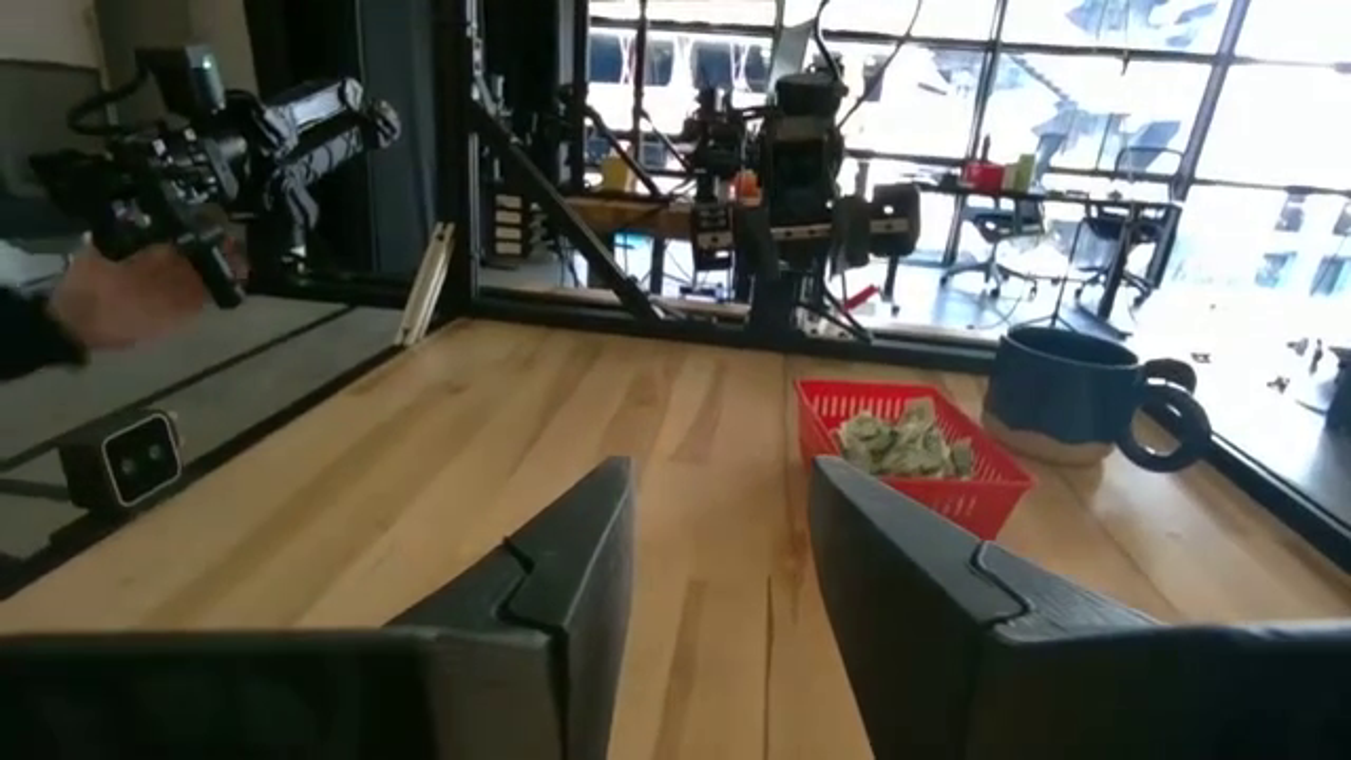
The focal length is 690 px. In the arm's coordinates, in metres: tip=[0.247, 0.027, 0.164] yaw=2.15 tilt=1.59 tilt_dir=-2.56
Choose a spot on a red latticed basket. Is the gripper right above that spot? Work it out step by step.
Red latticed basket: at (978, 499)
Going straight down, the gripper lands: below the image
Offset right in the image ≈ 0.165 m
Offset up in the image ≈ 0.241 m
Image right, in the arm's axes = (cos(yaw), sin(yaw)) = (cos(2.15), sin(2.15)) = (-0.547, 0.837)
Image up, in the arm's axes = (-sin(yaw), cos(yaw)) = (-0.837, -0.547)
Move = offset right * image right + offset up * image up = 0.165 * (-0.547, 0.837) + 0.241 * (-0.837, -0.547) = (-0.292, 0.006) m
Target = tip + move = (0.247, 0.027) + (-0.292, 0.006) = (-0.045, 0.033) m
Length of the move = sqrt((-0.292)^2 + 0.006^2) = 0.292 m
Lined up (within 0.02 m)? 0.292 >= 0.02, so no
